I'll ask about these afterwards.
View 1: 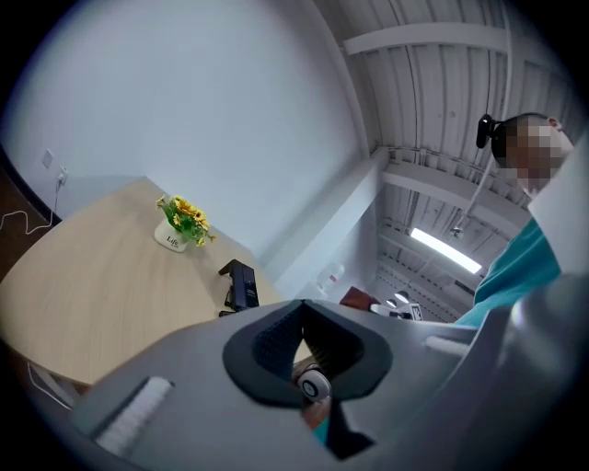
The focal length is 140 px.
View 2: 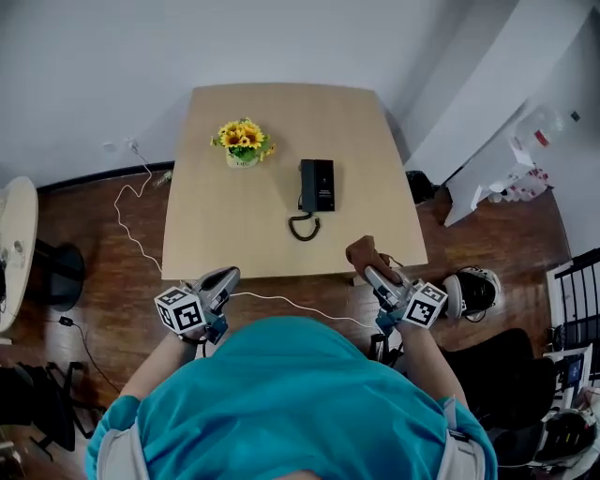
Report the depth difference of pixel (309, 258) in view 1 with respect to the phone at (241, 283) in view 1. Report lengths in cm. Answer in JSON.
{"estimate_cm": 103.2}
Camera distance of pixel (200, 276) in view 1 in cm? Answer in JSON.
{"estimate_cm": 41.0}
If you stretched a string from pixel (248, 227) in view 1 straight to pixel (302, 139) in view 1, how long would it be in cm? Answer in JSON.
{"estimate_cm": 89.4}
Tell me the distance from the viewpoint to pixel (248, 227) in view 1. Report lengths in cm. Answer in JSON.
{"estimate_cm": 116.5}
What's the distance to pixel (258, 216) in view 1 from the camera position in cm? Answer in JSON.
{"estimate_cm": 117.1}
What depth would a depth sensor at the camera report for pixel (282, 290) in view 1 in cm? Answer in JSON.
{"estimate_cm": 145.6}
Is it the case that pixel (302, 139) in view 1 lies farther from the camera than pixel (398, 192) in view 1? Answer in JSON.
{"estimate": false}
